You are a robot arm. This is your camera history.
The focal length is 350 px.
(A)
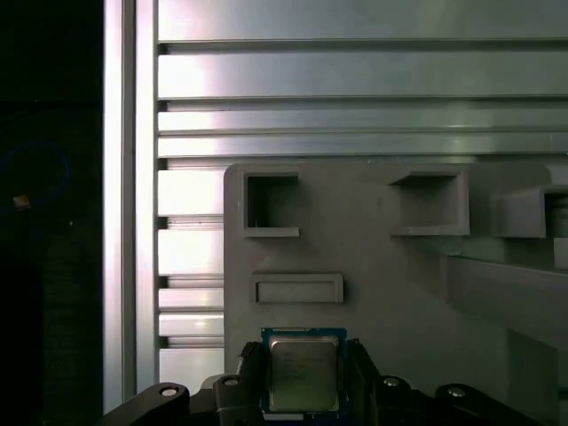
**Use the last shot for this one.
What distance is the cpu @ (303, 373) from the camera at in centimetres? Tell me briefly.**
Looks like 14.5cm.

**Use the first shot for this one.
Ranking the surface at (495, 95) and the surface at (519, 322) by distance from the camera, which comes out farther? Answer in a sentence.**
The surface at (495, 95) is further.

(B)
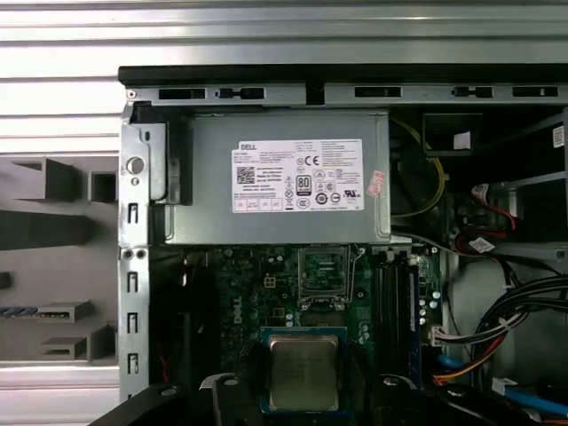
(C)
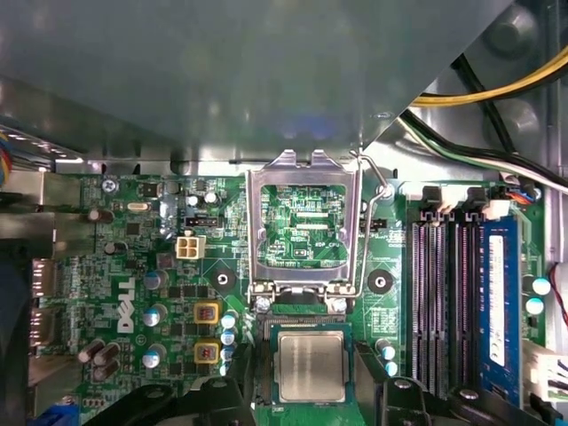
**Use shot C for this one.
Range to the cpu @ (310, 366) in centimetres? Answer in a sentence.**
It's roughly 15.7cm from the lens.

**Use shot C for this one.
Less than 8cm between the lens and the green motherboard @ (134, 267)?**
No.

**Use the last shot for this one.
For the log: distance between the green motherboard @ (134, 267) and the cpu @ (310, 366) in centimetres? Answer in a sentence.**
I'd say 9.4cm.

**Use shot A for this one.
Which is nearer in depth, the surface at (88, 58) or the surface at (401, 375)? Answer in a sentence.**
The surface at (401, 375) is closest.

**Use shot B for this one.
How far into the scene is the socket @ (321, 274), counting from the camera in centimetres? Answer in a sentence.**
The depth is 34.7cm.

